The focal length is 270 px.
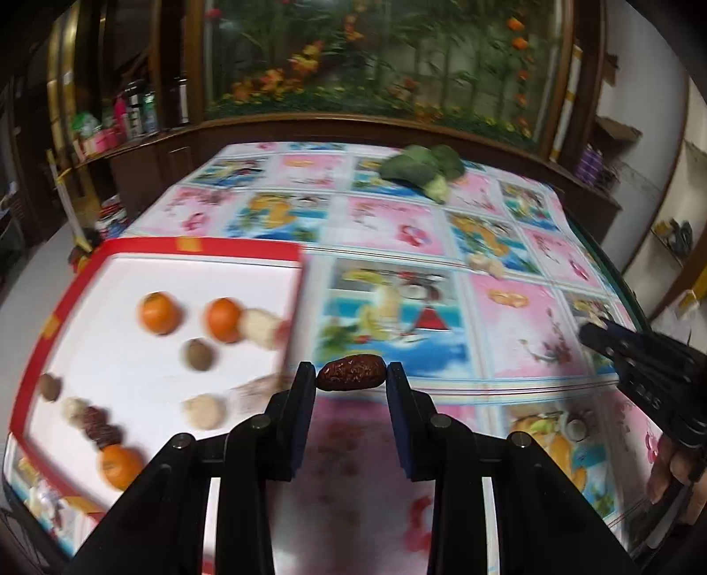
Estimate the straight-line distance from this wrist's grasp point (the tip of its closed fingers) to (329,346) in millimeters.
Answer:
79

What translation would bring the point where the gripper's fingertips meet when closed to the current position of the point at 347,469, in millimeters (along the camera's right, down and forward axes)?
(-1, 70, 14)

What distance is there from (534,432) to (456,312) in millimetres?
131

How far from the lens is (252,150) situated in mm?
495

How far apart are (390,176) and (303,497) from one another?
44.6 centimetres

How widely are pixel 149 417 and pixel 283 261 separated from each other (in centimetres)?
18.4

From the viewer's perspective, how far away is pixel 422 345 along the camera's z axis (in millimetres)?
214

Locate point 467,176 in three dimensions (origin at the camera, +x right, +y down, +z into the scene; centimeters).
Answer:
(22.8, -24.0, 45.9)

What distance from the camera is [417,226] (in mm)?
338

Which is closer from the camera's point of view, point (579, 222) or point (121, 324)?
point (121, 324)

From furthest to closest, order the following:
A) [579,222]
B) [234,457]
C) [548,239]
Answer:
[579,222], [548,239], [234,457]

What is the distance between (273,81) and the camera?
916mm

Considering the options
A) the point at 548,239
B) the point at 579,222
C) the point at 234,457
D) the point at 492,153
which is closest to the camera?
the point at 234,457

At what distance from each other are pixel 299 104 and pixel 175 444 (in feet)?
4.45

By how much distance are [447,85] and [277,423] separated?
1433mm

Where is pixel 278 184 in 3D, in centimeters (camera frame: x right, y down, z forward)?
(-11.7, -18.5, 40.2)

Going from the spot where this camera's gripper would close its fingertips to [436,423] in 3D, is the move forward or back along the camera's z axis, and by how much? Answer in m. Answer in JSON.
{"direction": "back", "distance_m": 0.055}

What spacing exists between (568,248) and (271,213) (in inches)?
19.17

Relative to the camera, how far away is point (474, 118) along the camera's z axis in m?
1.01

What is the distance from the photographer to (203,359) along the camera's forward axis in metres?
0.17

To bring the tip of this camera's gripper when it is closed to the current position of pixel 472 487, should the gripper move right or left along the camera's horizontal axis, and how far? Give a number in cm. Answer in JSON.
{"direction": "right", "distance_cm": 3.0}

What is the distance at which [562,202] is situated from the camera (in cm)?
104.7

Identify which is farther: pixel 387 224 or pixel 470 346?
pixel 387 224

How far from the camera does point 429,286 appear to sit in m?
0.26

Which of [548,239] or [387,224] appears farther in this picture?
[548,239]

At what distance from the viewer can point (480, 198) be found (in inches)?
17.02

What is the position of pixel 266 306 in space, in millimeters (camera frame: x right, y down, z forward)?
(-72, 6, 226)
